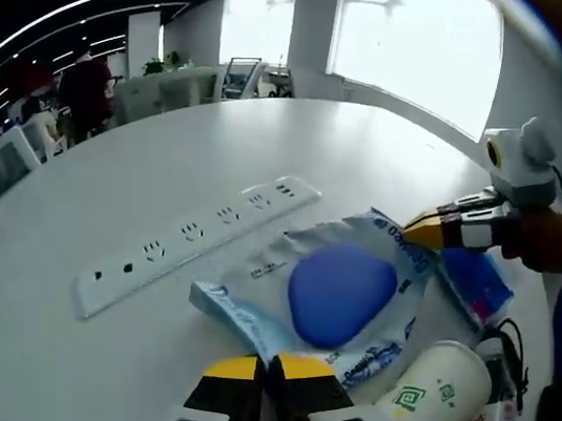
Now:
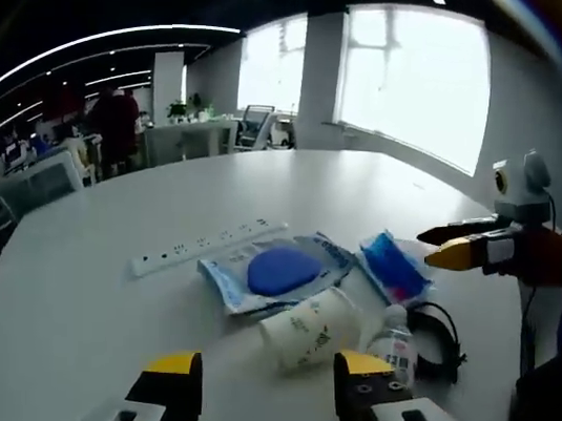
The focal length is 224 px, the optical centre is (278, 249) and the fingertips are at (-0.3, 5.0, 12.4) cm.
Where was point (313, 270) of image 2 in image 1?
[389, 282]
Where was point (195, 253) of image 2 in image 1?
[183, 256]
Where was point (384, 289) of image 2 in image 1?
[465, 302]
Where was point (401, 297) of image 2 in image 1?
[482, 314]
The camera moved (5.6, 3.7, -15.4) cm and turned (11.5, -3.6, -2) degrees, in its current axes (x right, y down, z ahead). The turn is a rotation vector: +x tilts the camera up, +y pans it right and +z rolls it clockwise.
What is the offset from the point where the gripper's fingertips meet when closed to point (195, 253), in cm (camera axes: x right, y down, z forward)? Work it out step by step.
Match in image 1: (183, 256)
Lens distortion: small
Without the rotation = (183, 256) rotated by (-11.5, 3.6, 2) degrees = (196, 298)
Shift in y = 298 − 253 = 45 px
Pixels from centre = 298 − 249 = 49 px
Depth = (focal length × move down − pixels from centre × move ahead) / shift = (224 × 3.7 − 49 × (-15.4)) / 45 = (828.8 − (-754.6)) / 45 = 1583.4 / 45 = 35.2 cm
Right of the camera ≈ -13.6 cm
Down from the camera ≈ 0.6 cm
Offset = (right, down, depth) − fingertips = (-13.6, 0.6, 35.2) − (-0.3, 5.0, 12.4) = (-13.3, -4.4, 22.8) cm
Would closing now pinch that exact spot? no
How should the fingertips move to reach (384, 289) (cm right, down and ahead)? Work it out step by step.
Match in image 1: (465, 302)
Lens distortion: too large to triangulate
Depth ≈ 29.8 cm
Right of the camera ≈ 15.5 cm
Down from the camera ≈ 5.8 cm
Offset = (right, down, depth) − fingertips = (15.5, 5.8, 29.8) − (-0.3, 5.0, 12.4) = (15.8, 0.8, 17.4) cm
Would closing now pinch that exact spot? no
